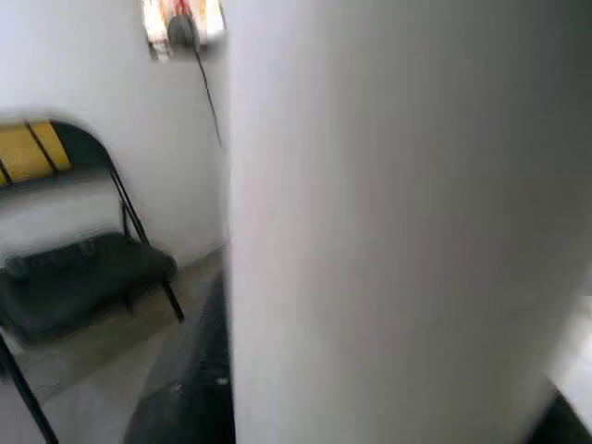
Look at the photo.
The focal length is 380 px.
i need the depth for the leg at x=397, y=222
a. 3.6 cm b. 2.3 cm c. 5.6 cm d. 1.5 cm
c.

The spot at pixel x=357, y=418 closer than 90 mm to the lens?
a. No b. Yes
b.

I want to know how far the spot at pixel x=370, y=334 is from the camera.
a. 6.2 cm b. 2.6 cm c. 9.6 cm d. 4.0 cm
a.

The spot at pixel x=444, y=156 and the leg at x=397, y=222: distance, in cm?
1.1 cm.

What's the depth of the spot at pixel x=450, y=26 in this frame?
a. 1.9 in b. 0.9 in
a.

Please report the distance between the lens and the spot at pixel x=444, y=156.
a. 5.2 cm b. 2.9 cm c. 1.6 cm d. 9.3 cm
a.

